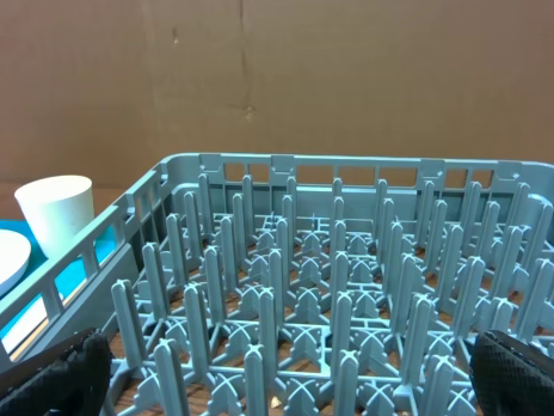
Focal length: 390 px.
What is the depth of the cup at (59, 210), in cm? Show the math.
True size: about 7.4 cm
Edge pixels: (29, 226), (91, 195)
Apparent size = sqrt((91 - 29)^2 + (226 - 195)^2) = 69 px
Distance from the camera = focal length * true size / apparent size = 390 * 7.4 / 69 = 41.8 cm
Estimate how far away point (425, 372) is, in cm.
30.4
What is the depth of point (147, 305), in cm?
37.2
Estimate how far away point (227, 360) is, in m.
0.32
